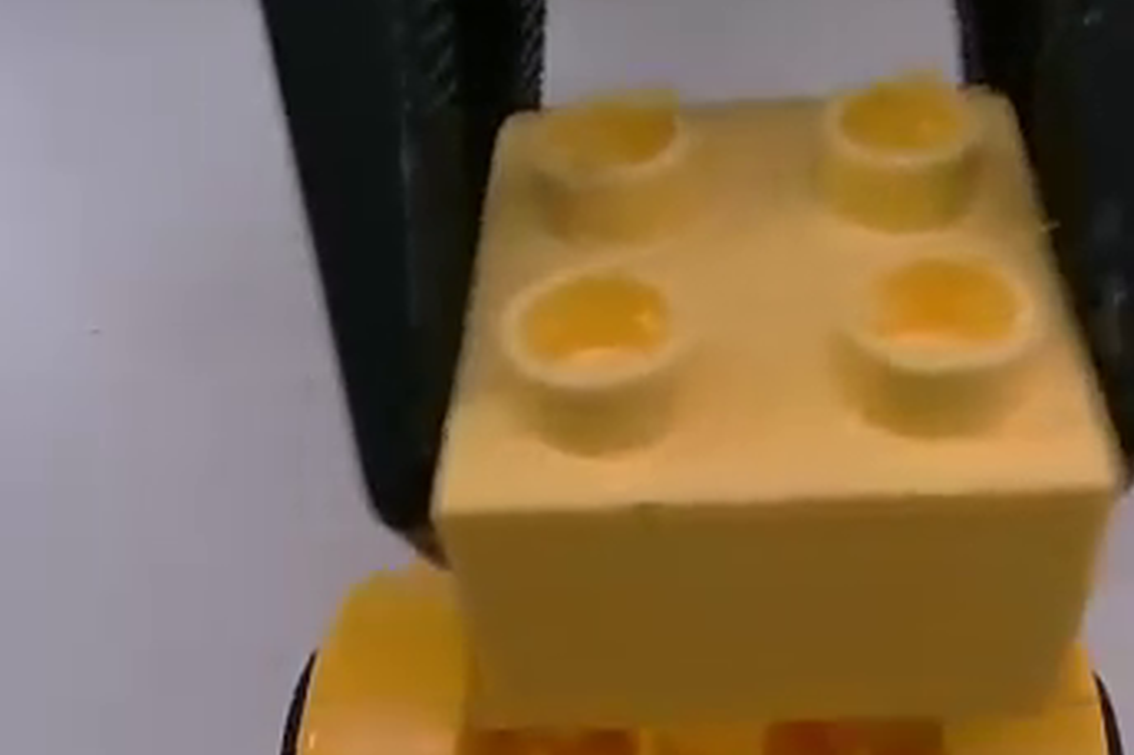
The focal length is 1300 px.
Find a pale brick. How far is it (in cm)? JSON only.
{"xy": [763, 598], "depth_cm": 6.7}
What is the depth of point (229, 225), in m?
0.177
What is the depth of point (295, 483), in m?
0.146
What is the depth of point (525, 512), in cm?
6.3
